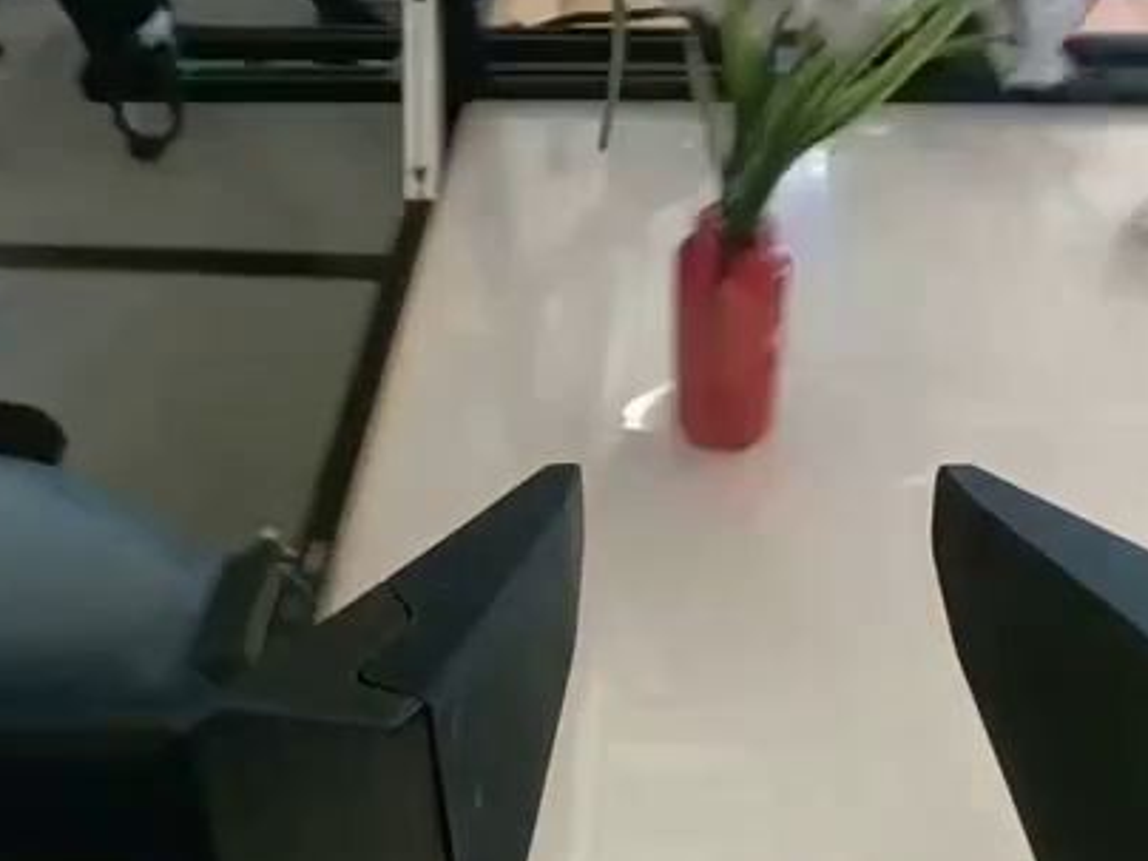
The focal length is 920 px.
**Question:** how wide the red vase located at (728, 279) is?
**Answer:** 4.8 centimeters

